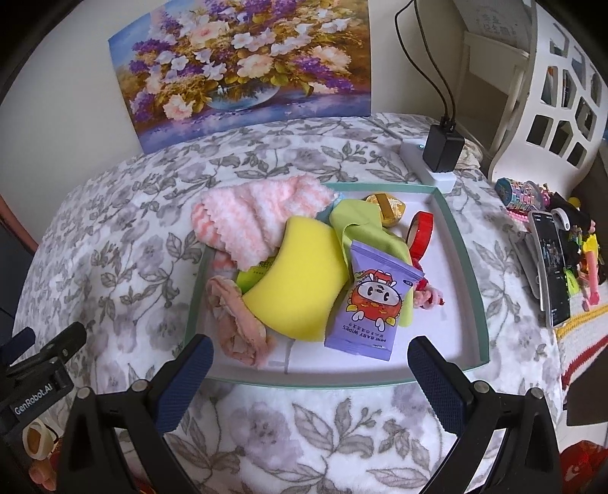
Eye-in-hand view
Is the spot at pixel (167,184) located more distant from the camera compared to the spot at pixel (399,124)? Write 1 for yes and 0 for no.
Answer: 0
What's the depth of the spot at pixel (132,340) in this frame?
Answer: 9.0 inches
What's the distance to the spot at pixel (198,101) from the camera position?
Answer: 15.5 inches
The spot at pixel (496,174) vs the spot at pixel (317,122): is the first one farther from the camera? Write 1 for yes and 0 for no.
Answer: 0
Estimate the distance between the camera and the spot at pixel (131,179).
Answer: 16.6 inches
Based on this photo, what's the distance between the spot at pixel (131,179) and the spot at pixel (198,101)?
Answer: 9.8 inches
